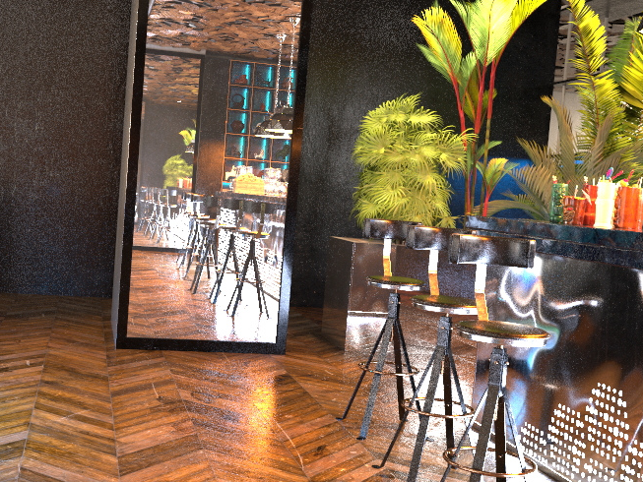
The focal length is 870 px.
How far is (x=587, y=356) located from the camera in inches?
152

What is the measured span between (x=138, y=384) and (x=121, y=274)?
48.1 inches

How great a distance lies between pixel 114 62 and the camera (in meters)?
8.73

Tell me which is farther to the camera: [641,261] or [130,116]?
[130,116]

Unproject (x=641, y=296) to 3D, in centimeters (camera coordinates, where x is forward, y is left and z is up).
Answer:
(352, -126, -22)

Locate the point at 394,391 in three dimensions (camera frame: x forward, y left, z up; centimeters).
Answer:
(559, -46, -96)

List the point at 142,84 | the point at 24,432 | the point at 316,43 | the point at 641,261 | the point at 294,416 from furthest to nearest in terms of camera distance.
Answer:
the point at 316,43, the point at 142,84, the point at 294,416, the point at 24,432, the point at 641,261

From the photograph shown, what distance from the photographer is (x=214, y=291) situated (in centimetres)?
640

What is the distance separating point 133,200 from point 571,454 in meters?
3.55

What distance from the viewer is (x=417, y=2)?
9525mm

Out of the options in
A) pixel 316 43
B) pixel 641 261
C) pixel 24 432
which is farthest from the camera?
pixel 316 43

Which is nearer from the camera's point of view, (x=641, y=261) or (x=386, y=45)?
(x=641, y=261)

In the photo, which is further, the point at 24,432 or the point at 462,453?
the point at 462,453

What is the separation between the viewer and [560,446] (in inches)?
158

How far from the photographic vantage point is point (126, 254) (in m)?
6.18

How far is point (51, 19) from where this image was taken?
8.55 meters

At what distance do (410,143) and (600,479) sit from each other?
3.70 m

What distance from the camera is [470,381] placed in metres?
6.15

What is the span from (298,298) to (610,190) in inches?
223

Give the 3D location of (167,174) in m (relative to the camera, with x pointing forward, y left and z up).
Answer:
(6.25, 1.11, 0.48)

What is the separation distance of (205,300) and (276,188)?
38.6 inches

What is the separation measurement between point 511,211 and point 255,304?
4.46 metres

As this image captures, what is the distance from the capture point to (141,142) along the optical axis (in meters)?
6.18
